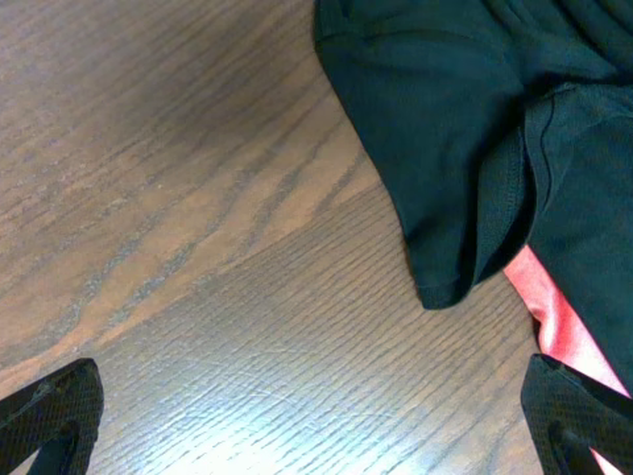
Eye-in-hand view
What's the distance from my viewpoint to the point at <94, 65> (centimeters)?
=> about 24.0 cm
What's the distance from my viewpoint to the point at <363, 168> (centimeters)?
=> about 25.3 cm
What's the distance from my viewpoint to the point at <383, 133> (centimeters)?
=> about 25.2 cm
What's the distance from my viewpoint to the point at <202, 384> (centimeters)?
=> about 23.4 cm
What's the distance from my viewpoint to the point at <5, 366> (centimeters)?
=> about 22.3 cm
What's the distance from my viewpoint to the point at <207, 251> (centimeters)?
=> about 23.9 cm
